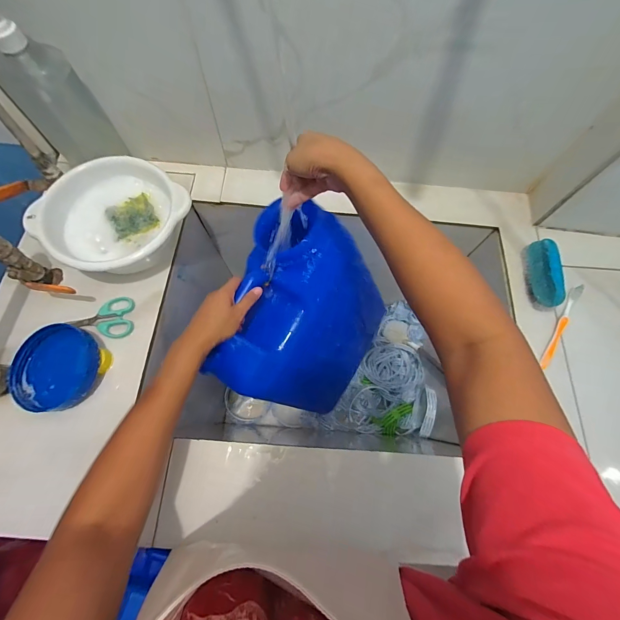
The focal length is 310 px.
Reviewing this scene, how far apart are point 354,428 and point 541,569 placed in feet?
2.250

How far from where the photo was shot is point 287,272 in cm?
49.1

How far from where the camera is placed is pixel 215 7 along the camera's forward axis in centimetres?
38.2

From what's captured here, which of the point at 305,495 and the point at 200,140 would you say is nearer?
the point at 305,495

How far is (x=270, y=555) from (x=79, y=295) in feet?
1.538

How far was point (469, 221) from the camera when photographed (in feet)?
1.973

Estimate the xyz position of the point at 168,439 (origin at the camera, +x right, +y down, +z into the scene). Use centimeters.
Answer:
(-16.1, 14.7, 35.7)

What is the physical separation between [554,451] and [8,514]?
0.697 metres

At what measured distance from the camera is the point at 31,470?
490 mm

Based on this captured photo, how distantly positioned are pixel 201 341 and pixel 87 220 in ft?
0.963

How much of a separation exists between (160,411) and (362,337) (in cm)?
42.0

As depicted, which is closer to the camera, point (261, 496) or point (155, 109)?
point (261, 496)

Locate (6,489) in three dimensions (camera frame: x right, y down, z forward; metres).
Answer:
(-0.455, 0.269, 0.471)

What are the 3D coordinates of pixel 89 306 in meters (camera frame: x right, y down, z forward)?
(-0.367, -0.006, 0.524)

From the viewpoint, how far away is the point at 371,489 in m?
0.439

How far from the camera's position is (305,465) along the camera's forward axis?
454mm

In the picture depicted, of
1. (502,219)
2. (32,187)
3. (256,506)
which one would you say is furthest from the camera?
(502,219)

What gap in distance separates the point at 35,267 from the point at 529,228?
829 mm

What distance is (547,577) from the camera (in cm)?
14.6

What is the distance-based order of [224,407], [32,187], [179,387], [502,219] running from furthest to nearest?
[224,407], [502,219], [32,187], [179,387]

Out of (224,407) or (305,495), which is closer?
(305,495)

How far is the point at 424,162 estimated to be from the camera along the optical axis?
1.846 ft

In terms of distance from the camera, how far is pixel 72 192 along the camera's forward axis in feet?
1.633
